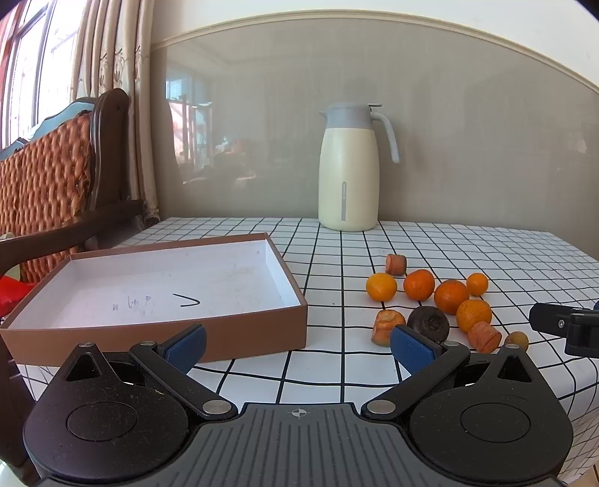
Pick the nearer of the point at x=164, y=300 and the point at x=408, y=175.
point at x=164, y=300
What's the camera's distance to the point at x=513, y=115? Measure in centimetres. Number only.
52.3
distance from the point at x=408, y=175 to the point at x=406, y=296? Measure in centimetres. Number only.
42.8
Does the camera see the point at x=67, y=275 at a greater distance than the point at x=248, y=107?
Nope.
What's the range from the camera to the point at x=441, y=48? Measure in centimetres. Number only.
49.9
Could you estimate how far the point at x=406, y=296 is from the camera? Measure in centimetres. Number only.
32.4
